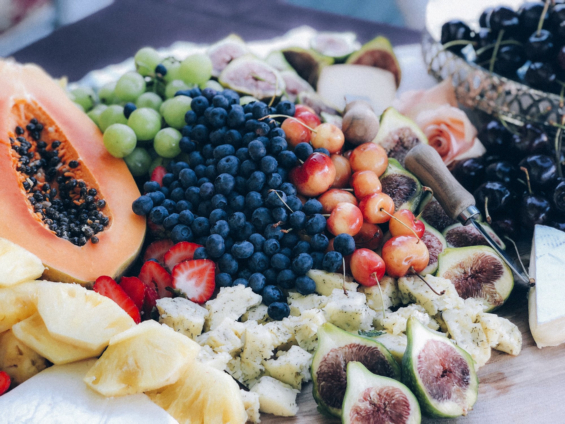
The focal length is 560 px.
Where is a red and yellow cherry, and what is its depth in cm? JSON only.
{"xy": [404, 255], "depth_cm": 32.4}
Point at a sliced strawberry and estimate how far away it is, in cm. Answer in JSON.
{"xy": [117, 295], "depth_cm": 31.0}
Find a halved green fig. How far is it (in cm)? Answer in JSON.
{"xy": [438, 373], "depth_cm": 28.1}
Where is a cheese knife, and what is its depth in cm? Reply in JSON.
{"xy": [453, 196], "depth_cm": 34.7}
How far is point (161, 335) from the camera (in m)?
0.275
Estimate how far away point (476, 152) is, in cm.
41.8
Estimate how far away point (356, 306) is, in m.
0.307
